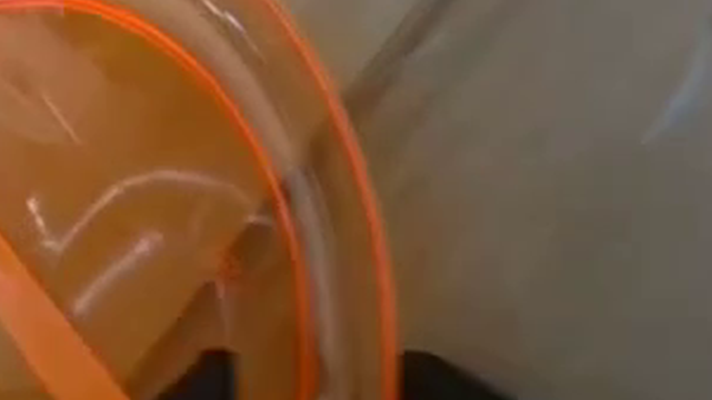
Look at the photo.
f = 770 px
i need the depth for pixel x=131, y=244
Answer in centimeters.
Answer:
10.8 centimeters
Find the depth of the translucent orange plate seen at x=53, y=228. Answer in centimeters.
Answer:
11.3 centimeters
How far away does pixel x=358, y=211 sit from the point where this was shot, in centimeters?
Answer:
9.9 centimeters
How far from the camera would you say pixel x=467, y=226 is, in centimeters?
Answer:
9.7 centimeters
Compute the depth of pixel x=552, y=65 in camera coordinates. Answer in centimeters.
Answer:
9.4 centimeters
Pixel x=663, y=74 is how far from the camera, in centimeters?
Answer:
9.0 centimeters
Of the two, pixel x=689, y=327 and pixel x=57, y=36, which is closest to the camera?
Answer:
pixel x=689, y=327
